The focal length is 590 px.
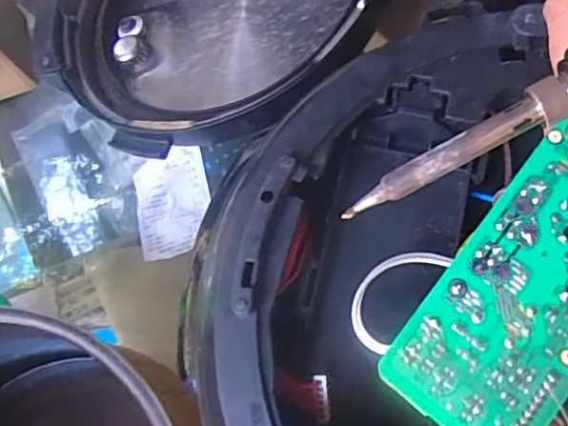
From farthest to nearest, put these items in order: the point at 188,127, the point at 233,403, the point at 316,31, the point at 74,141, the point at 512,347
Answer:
the point at 74,141 > the point at 316,31 > the point at 188,127 > the point at 233,403 > the point at 512,347

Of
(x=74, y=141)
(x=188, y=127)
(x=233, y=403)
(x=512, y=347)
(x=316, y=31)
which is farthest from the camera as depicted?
(x=74, y=141)

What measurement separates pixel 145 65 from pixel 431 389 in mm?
361

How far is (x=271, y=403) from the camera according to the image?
0.205m

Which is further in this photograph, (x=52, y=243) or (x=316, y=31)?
(x=52, y=243)

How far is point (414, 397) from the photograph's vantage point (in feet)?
0.599

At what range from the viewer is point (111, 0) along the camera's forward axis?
0.488 meters

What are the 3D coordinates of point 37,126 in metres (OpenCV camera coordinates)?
(-0.242, -0.088, 0.603)

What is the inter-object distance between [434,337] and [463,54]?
112 mm

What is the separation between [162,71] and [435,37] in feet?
0.906

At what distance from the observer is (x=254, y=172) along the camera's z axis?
8.95 inches

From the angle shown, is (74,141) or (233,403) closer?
(233,403)

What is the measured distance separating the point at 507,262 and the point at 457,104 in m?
0.069

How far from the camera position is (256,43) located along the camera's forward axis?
0.435m

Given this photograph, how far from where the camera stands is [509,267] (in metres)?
0.184

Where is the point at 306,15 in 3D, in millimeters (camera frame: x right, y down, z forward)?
(17, -147, 424)

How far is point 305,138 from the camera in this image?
225 mm

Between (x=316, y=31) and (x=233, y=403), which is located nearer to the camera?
(x=233, y=403)

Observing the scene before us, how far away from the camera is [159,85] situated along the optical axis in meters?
0.444

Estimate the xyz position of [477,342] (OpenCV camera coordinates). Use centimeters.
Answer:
(6.0, 4.0, 18.2)

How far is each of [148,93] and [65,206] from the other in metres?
0.214

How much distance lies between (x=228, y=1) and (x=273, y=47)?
0.075 m

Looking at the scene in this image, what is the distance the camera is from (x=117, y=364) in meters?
0.292
